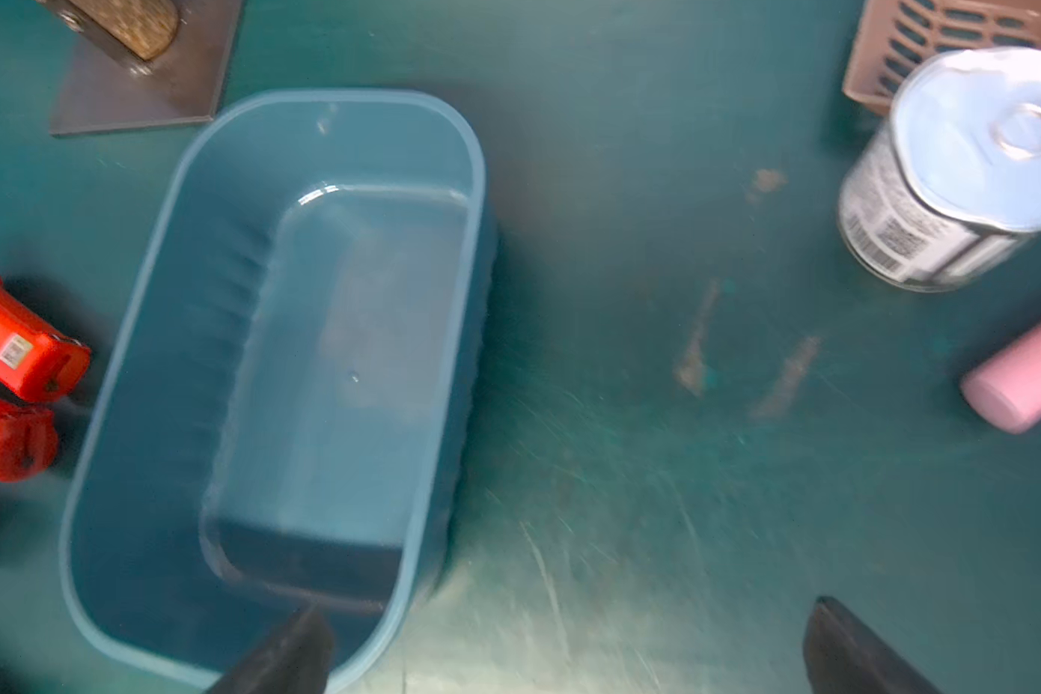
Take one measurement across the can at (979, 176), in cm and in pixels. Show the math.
Actual size ≈ 7.9 cm
Edge pixels: (917, 68), (1020, 246)
Size in pixels = sqrt((1020 - 917)^2 + (246 - 68)^2) = 206 px
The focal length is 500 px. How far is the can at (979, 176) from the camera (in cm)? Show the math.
Distance from the camera = focal length * actual size / size in pixels = 500 * 7.9 / 206 = 19.2 cm
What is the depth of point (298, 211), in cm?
31.9
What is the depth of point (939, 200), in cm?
19.5
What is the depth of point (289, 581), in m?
0.262
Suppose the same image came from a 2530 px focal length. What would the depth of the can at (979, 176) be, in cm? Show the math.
Distance from the camera = focal length * actual size / size in pixels = 2530 * 7.9 / 206 = 97.0 cm
